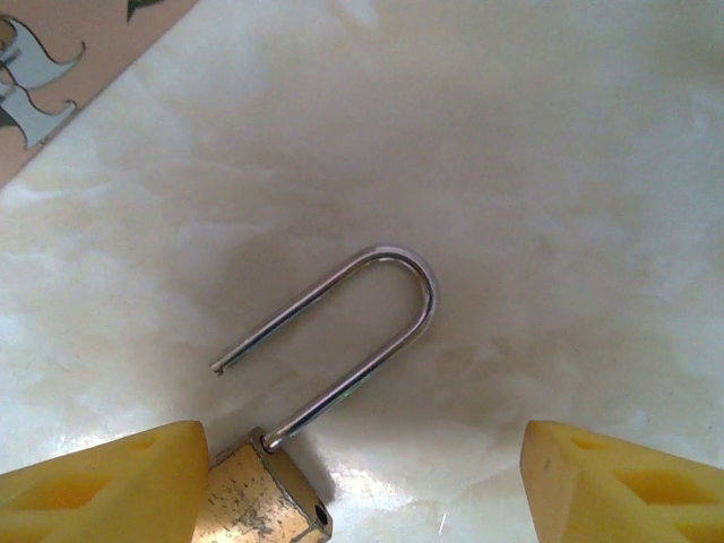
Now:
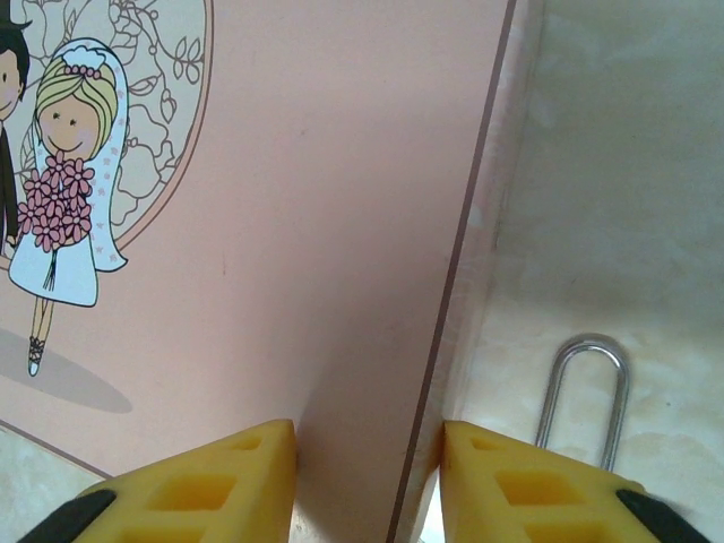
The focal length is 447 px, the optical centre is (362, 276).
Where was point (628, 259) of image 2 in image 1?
[481, 248]
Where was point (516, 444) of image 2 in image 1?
on the gripper
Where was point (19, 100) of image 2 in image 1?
out of view
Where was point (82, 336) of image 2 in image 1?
out of view
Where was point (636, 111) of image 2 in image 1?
[487, 23]
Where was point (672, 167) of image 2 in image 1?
[534, 114]
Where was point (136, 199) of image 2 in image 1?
out of view
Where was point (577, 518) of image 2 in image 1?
on the gripper
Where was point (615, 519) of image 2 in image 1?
on the gripper
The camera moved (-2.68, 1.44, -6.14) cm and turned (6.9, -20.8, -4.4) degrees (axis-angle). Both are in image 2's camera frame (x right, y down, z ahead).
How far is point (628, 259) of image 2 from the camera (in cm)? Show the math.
In image 1: (481, 248)
Lens distortion: small
With the camera's turn undone = (481, 248) rotated by (-6.9, 20.8, 4.4) degrees = (684, 320)
Disparity in y = 320 − 259 = 61 px
Pixels from centre = 320 − 276 = 44 px
Depth = (focal length × move down − pixels from centre × move ahead) / disparity = (447 × 1.44 − 44 × (-6.14)) / 61 = (643.68 − (-270.16)) / 61 = 913.84 / 61 = 15.0 cm
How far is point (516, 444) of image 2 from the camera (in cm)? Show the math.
In image 1: it moves with the camera, so can't triangulate
Depth by eye ≈ 7.8 cm
